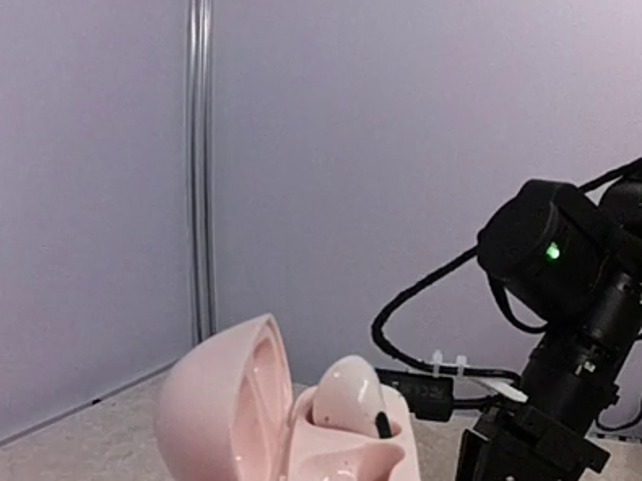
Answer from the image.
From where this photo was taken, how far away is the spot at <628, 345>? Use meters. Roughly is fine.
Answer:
0.32
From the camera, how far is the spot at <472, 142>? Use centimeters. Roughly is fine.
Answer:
73
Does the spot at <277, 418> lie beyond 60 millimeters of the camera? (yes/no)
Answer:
Yes.
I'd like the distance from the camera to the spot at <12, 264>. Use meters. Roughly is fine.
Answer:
0.64
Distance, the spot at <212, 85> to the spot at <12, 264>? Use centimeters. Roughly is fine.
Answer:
44
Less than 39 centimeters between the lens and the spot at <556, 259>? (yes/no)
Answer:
Yes.
